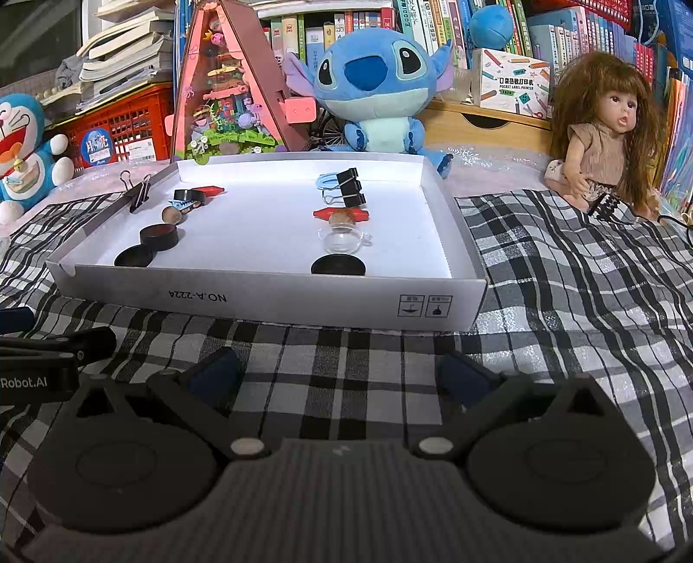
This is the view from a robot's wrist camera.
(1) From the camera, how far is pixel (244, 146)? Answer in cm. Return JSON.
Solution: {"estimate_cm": 38.2}
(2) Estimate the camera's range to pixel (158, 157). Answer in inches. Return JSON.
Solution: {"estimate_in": 18.2}
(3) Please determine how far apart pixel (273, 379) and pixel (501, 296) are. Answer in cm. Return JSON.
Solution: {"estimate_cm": 14.1}
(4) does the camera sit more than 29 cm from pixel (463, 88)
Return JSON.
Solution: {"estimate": true}
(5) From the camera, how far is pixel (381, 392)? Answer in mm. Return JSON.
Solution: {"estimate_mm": 139}
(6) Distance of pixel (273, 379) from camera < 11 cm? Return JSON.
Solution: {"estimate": false}
